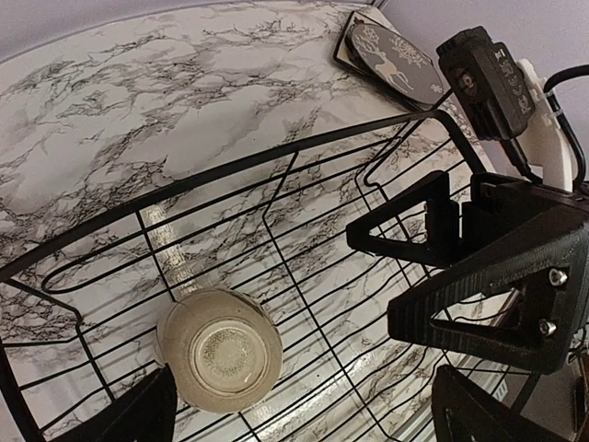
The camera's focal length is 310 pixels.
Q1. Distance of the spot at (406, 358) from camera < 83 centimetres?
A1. Yep

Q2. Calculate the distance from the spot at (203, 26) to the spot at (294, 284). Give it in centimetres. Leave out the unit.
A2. 41.6

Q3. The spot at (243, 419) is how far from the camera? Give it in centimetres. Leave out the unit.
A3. 27.0

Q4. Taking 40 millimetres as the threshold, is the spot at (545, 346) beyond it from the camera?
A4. Yep

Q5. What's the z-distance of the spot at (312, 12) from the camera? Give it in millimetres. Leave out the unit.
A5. 517

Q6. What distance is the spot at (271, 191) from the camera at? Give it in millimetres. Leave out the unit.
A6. 362

